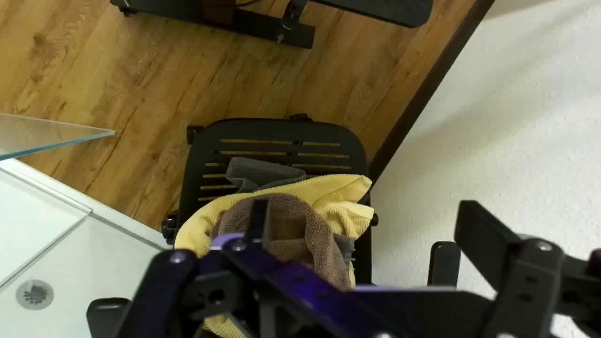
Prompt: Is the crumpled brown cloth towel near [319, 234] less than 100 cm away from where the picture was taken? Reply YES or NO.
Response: YES.

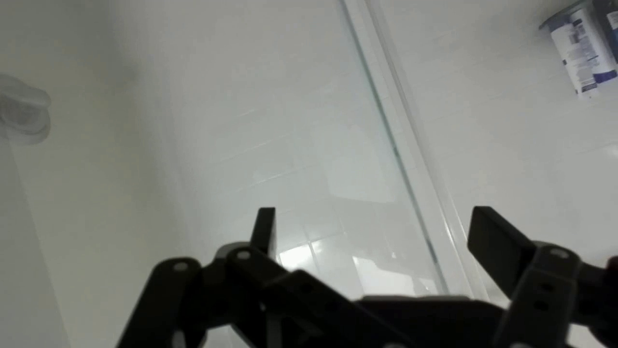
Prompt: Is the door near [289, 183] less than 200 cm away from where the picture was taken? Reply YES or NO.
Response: YES.

